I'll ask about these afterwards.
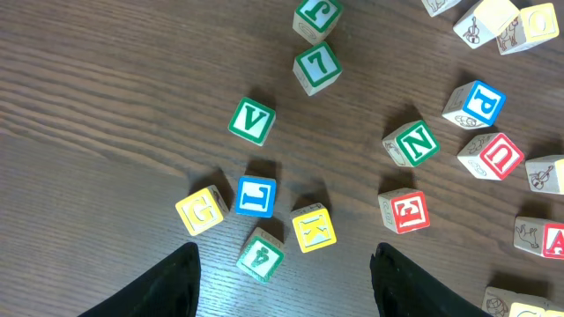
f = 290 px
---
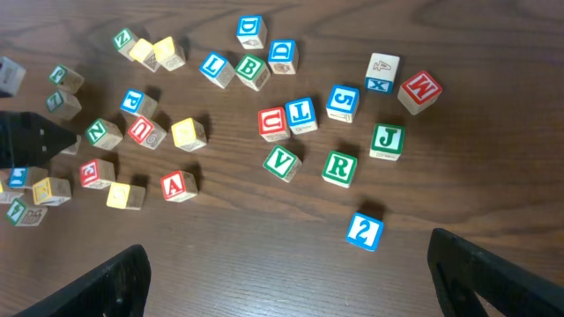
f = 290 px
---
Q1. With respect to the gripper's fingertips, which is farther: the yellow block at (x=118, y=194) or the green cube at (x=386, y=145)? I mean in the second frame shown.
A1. The yellow block

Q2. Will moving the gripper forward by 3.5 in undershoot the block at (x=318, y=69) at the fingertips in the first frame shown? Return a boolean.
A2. True

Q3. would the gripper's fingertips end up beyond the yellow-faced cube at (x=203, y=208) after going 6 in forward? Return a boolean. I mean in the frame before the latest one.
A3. True

